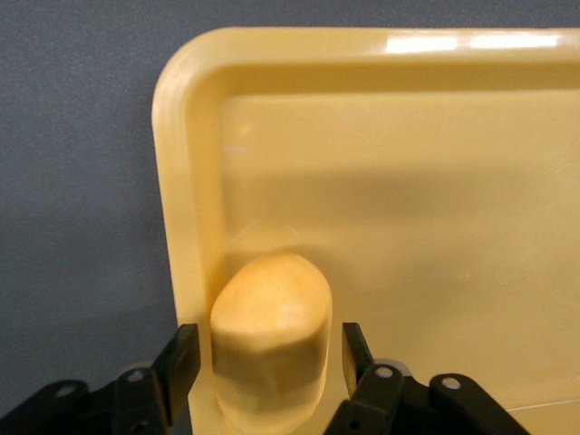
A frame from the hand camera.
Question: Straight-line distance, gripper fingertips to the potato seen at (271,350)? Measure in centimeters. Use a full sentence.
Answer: The Euclidean distance from the gripper fingertips to the potato seen at (271,350) is 2.0 cm.

